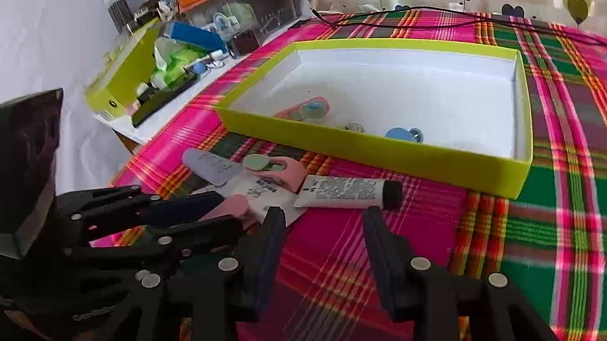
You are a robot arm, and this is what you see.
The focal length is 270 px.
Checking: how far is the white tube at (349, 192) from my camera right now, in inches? 6.3
